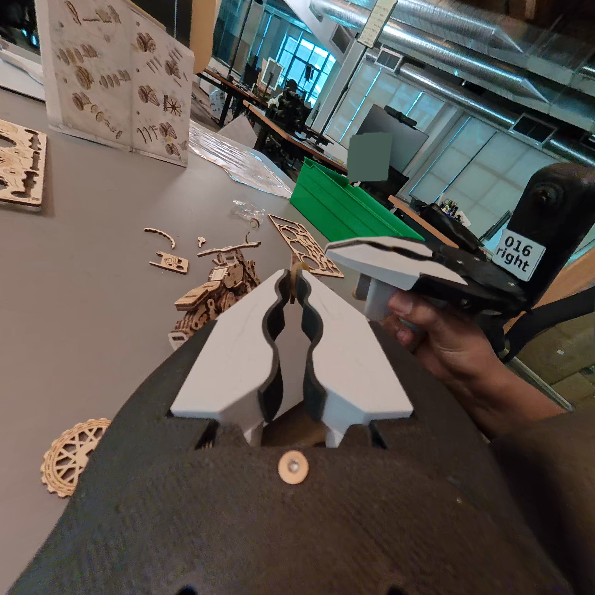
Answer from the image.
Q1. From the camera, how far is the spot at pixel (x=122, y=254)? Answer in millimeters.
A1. 224 mm

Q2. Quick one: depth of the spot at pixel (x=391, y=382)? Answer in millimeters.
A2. 72 mm

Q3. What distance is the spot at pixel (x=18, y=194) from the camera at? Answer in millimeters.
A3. 206 mm

